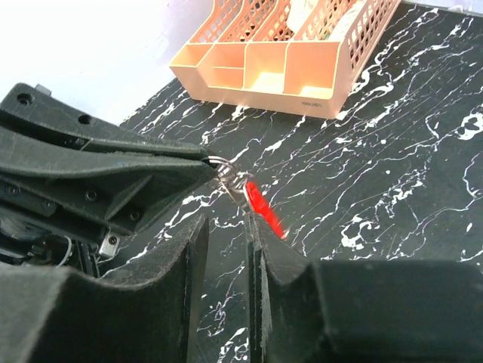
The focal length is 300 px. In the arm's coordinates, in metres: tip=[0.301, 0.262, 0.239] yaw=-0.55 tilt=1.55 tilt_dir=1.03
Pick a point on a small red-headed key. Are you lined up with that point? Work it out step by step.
Small red-headed key: pixel (259, 203)
Where the gripper would land if it went straight down: (316, 318)
Error right in the image: about 0.011 m (as if seen from straight overhead; perspective puts the point's pixel left of the landing spot)
Error up in the image: about 0.021 m
Image right, in the arm's axes = (cos(yaw), sin(yaw)) = (cos(-0.55), sin(-0.55)) = (0.853, -0.523)
Image up, in the arm's axes = (-sin(yaw), cos(yaw)) = (0.523, 0.853)
Move = error right * image right + error up * image up = 0.011 * (0.853, -0.523) + 0.021 * (0.523, 0.853) = (0.020, 0.012) m
New position = tip + move = (0.301, 0.262) + (0.020, 0.012) = (0.321, 0.274) m
Length of the move = sqrt(0.020^2 + 0.012^2) = 0.023 m
Lined up (within 0.02 m)? 0.023 >= 0.02, so no
